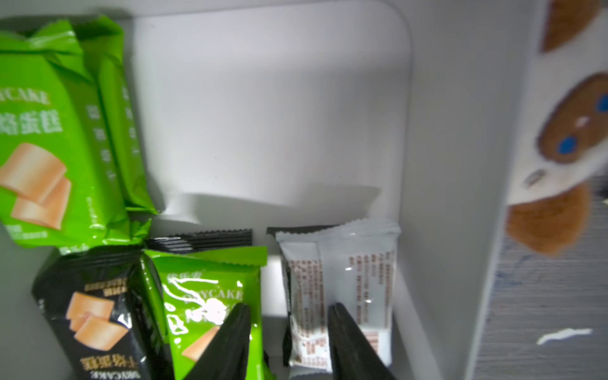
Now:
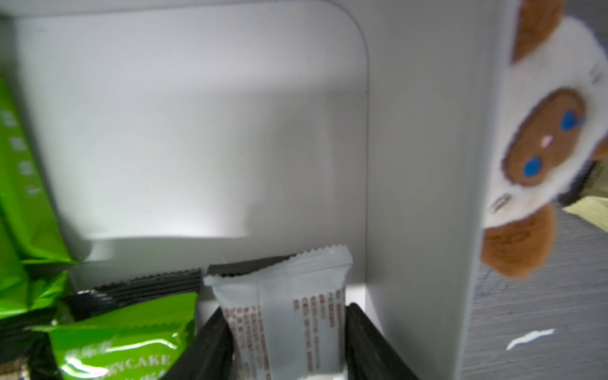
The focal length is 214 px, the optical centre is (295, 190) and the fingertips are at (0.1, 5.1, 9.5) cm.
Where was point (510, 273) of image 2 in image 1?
[541, 249]
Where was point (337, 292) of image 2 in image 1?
[387, 254]
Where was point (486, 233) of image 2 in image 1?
[518, 208]
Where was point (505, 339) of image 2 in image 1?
[536, 333]
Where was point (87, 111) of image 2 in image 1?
[178, 89]
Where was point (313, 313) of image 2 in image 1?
[366, 271]
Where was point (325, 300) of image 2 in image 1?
[376, 259]
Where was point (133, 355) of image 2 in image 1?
[216, 287]
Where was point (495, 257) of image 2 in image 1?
[526, 231]
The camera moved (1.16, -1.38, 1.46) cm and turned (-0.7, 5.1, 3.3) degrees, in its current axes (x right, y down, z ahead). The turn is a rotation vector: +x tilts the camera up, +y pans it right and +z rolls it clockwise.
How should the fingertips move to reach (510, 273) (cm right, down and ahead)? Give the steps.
Match in image 1: (541, 249)
Lens distortion: small
Corrected for the turn = (541, 249) rotated by (0.7, -5.1, -3.3) degrees = (503, 229)
Disparity in y = 229 - 273 = -44 px
Pixels from centre = 229 - 190 = 39 px
Depth = (focal length * move down - pixels from centre * move ahead) / disparity = (214 * (-1.38) - 39 * 1.46) / (-44) = (-295.32 - 56.94) / (-44) = -352.26 / (-44) = 8.0 cm
Right of the camera ~ 8.1 cm
Down from the camera ~ 2.9 cm
Offset = (right, down, depth) - fingertips = (8.1, 2.9, 8.0) - (0.1, 5.1, 9.5) = (8.0, -2.2, -1.5) cm
Between the fingers? no
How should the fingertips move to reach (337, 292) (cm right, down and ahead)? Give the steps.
Match in image 1: (387, 254)
Lens distortion: small
Corrected for the turn = (387, 254) rotated by (0.7, -5.1, -3.3) degrees = (368, 244)
Disparity in y = 244 - 292 = -48 px
Pixels from centre = 244 - 190 = 54 px
Depth = (focal length * move down - pixels from centre * move ahead) / disparity = (214 * (-1.38) - 54 * 1.46) / (-48) = (-295.32 - 78.84) / (-48) = -374.16 / (-48) = 7.8 cm
Right of the camera ~ 1.5 cm
Down from the camera ~ 3.5 cm
Offset = (right, down, depth) - fingertips = (1.5, 3.5, 7.8) - (0.1, 5.1, 9.5) = (1.4, -1.6, -1.7) cm
Between the fingers? no
